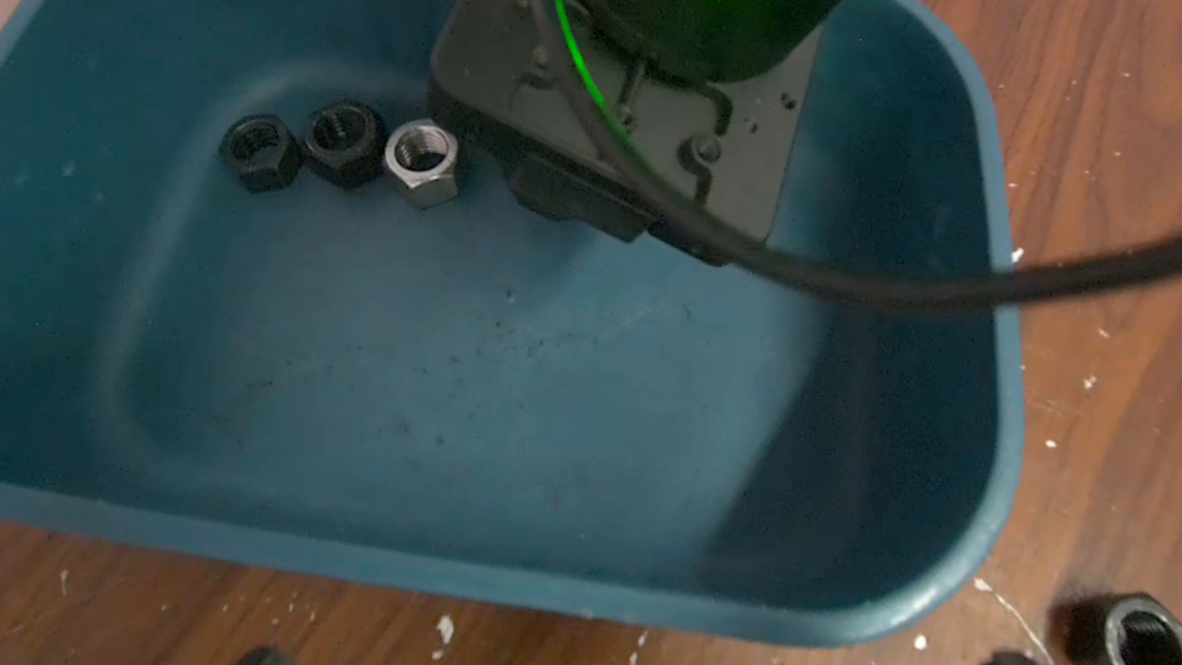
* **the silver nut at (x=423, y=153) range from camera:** 23.5 centimetres
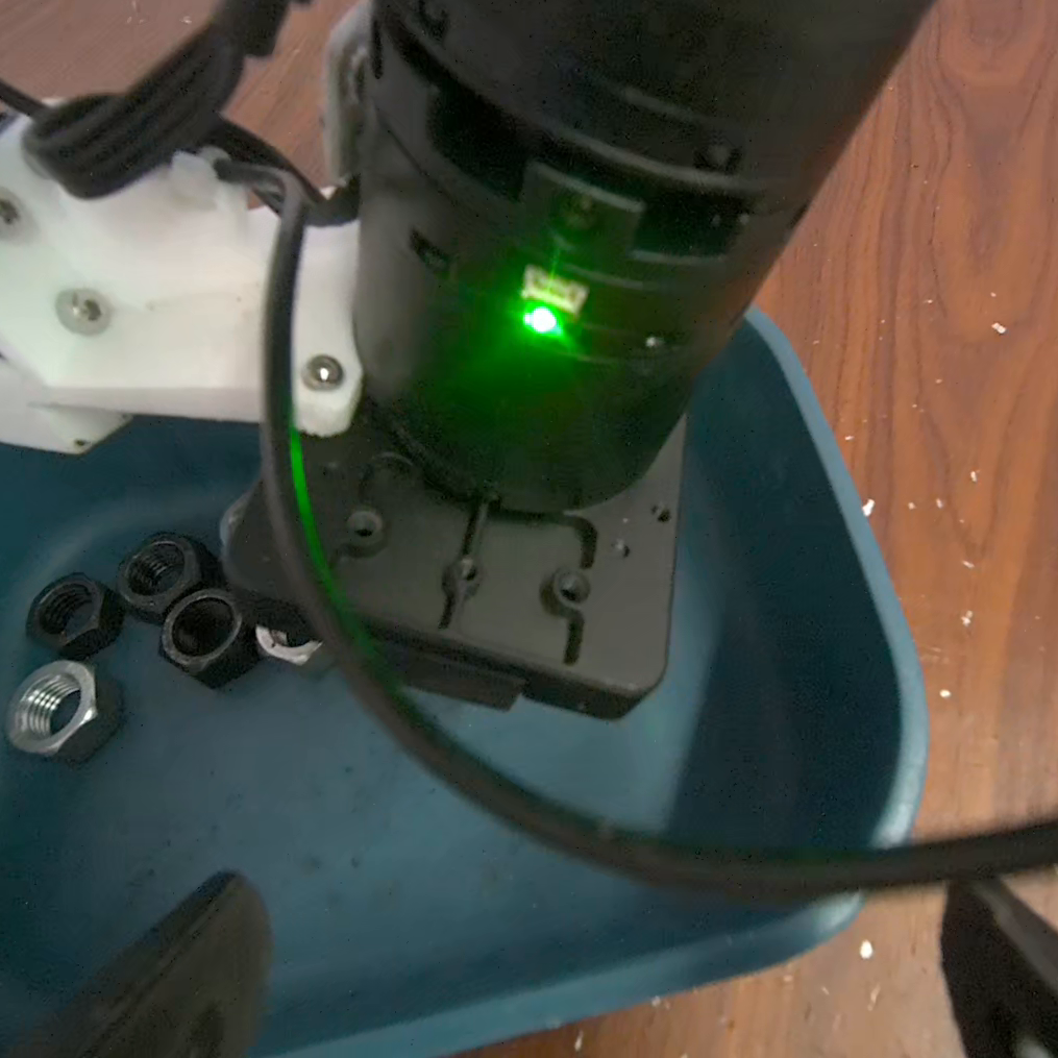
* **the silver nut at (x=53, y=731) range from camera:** 19.7 centimetres
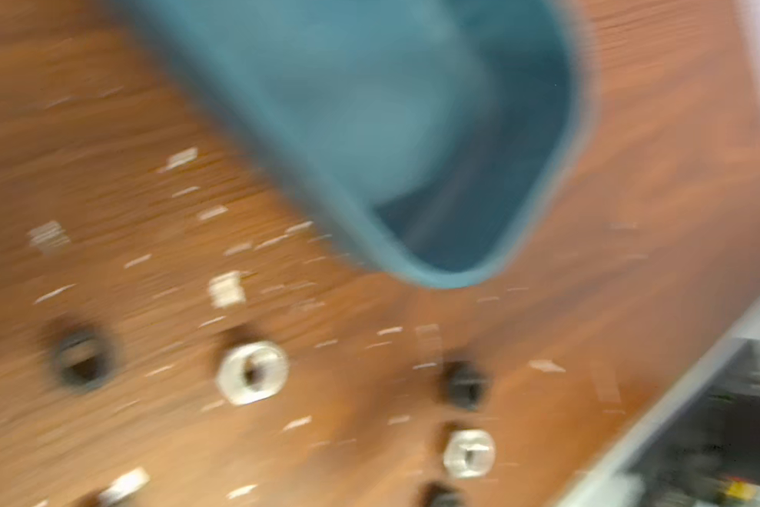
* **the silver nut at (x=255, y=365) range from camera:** 24.0 centimetres
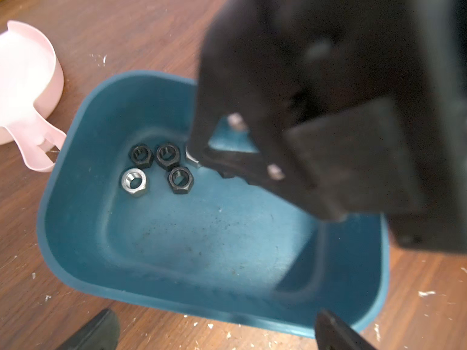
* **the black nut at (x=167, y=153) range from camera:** 21.8 centimetres
